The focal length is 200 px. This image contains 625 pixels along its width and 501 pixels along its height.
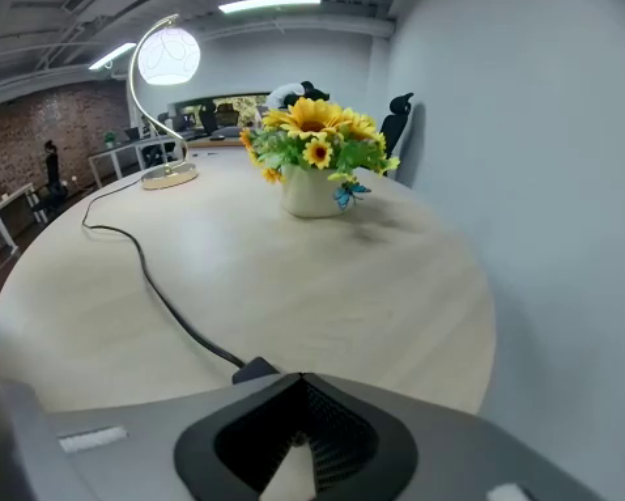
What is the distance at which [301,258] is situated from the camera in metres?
0.22

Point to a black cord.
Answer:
[147, 275]

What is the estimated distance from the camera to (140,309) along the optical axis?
13.7 cm

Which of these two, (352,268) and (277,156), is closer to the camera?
(352,268)

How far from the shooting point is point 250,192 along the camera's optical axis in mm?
371

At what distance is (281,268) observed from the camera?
0.20 metres

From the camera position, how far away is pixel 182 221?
0.27 metres

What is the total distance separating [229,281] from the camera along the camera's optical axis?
179mm

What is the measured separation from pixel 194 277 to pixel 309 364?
0.14 meters

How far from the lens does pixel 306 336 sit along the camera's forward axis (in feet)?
0.46

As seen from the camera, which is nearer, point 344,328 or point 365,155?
point 344,328

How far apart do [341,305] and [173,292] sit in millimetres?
160

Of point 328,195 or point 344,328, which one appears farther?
point 328,195

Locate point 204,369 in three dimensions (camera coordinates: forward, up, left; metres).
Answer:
(0.107, -0.079, 0.073)

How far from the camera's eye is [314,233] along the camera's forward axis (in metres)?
0.27

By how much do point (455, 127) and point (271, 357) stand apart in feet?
4.00

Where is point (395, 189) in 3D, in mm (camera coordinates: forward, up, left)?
(498, 166, -218)

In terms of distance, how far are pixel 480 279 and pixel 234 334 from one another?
0.31 meters

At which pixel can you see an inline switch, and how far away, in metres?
(256, 370), 0.114 metres
